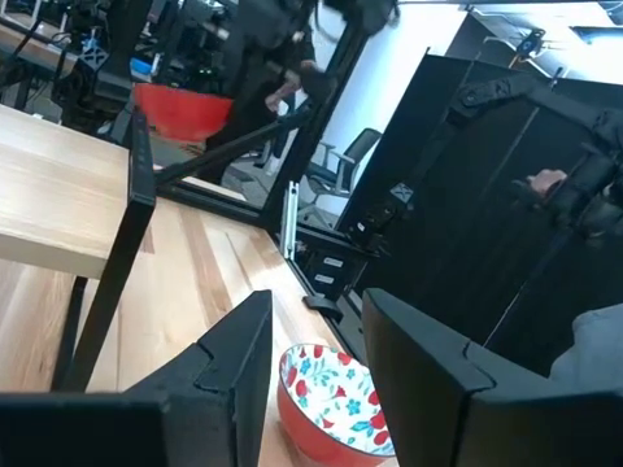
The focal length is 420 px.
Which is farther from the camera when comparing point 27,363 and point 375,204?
point 375,204

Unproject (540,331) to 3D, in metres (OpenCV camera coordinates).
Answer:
(1.059, 0.456, 2.008)

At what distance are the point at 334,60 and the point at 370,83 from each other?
314.1cm

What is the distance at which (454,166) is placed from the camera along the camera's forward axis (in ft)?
8.19

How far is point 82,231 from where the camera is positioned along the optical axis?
0.19m

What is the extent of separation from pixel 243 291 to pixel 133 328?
0.602 ft

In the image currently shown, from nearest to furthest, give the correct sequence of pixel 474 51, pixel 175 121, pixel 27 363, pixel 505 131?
1. pixel 27 363
2. pixel 175 121
3. pixel 505 131
4. pixel 474 51

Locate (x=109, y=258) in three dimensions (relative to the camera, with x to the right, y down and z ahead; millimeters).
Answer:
(-88, 11, 176)

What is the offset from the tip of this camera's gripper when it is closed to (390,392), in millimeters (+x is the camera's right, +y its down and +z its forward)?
(14, 13, -21)

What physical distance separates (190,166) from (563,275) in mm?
1873

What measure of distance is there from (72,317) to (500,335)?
2.18 meters

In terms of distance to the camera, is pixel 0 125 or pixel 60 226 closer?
pixel 60 226

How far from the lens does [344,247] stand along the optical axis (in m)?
0.90

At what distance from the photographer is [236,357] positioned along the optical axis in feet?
0.22

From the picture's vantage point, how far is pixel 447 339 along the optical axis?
0.08 metres

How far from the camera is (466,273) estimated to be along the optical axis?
92.44 inches

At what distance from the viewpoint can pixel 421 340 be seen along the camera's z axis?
77mm

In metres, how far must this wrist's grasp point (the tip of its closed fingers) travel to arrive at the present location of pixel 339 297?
0.85

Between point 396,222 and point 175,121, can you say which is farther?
point 396,222

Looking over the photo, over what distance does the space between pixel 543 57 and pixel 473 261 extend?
225.5 cm

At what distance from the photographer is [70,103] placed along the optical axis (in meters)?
0.58

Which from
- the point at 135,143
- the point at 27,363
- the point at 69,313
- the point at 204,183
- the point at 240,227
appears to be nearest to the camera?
the point at 135,143

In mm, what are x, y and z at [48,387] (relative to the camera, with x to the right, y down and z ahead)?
(-182, 106, 275)

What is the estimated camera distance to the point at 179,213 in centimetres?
68.1

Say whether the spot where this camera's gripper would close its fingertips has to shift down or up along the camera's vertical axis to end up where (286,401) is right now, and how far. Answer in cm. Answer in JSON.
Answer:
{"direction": "down", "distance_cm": 10.5}

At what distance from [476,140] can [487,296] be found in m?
0.86

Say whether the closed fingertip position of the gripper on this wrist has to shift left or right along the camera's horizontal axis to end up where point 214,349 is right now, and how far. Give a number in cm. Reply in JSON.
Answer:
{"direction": "left", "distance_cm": 1.9}
